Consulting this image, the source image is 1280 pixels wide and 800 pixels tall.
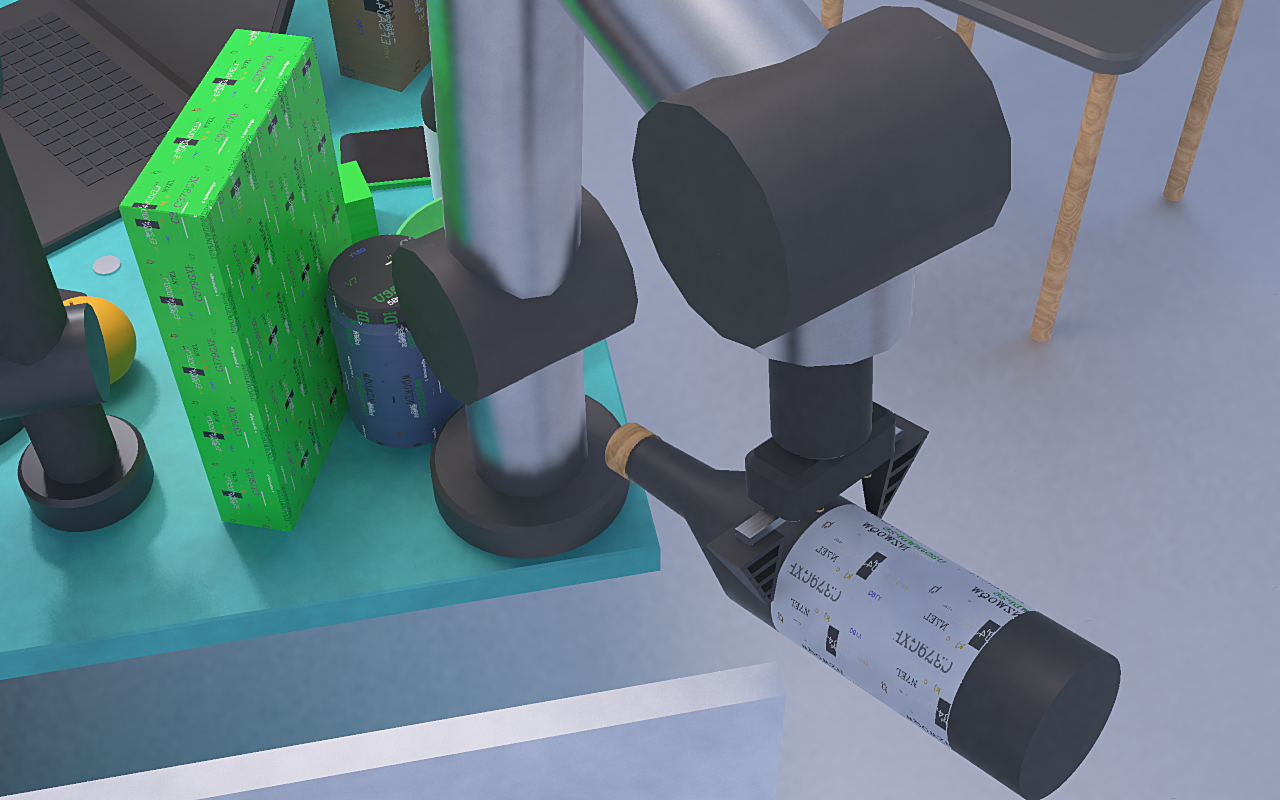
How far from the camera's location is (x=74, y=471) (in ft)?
3.579

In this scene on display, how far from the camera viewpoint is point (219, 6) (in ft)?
4.604

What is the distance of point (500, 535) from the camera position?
1.075 meters

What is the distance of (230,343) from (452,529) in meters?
0.219

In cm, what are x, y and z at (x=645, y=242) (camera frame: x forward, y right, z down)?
(226.3, 0.8, -22.7)

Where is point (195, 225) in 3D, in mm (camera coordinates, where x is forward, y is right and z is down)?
(905, -256, -100)

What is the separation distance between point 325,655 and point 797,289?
1295 millimetres

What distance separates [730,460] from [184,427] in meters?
0.922

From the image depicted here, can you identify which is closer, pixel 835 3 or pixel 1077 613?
pixel 1077 613

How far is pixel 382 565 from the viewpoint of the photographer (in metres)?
1.093

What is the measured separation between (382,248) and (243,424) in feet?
0.532

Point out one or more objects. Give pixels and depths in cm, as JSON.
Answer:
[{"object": "coin", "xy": [106, 265], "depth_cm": 130.3}, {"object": "box", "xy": [249, 272], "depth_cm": 97.2}]

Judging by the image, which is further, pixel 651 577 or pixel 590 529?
pixel 651 577

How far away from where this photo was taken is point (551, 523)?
107.2cm

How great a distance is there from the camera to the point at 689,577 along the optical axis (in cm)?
185.8

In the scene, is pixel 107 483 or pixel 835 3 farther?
pixel 835 3

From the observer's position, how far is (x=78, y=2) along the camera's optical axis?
154.5 cm

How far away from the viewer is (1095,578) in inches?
72.91
